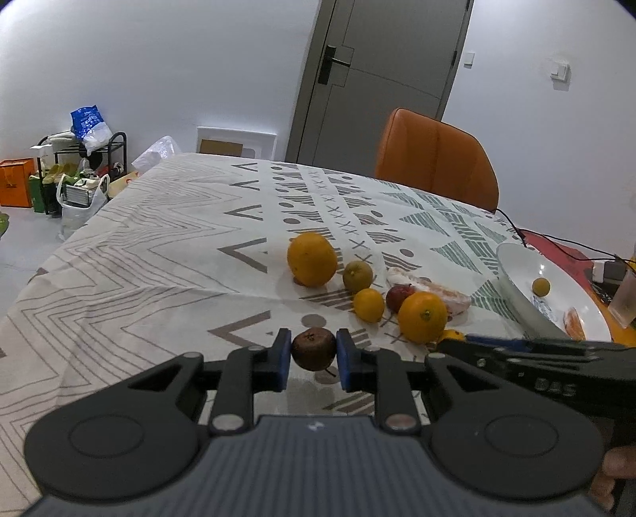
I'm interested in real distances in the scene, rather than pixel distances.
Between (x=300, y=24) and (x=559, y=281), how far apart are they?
5.244 ft

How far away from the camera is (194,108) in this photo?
136.2 centimetres

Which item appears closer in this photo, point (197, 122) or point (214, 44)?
point (214, 44)

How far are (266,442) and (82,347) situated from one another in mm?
156

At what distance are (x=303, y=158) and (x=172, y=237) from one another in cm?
150.0

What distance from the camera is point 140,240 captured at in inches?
9.02

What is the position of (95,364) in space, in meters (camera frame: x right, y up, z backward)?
(-0.128, -0.057, -0.130)

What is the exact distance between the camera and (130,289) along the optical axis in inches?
7.23

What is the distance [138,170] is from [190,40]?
2.512 ft

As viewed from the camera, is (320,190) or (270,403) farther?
(320,190)

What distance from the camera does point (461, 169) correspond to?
80.4 cm

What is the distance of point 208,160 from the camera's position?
1.429 feet

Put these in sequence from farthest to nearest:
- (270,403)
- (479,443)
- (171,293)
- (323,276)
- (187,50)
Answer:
(187,50)
(323,276)
(171,293)
(270,403)
(479,443)

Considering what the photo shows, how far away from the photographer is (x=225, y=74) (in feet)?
4.204

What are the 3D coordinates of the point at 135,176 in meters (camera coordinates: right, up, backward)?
(-0.983, 0.488, -1.347)

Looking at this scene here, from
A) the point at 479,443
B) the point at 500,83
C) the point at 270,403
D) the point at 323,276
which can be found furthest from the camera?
the point at 500,83

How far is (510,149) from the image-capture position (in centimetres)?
102.5

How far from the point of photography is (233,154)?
150.8 centimetres

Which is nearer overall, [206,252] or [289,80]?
[206,252]

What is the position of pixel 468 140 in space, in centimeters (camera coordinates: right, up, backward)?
(48.7, 39.7, -78.9)

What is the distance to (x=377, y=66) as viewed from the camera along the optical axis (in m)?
1.341

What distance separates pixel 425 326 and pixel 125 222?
0.281m

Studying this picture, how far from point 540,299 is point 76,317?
0.485m
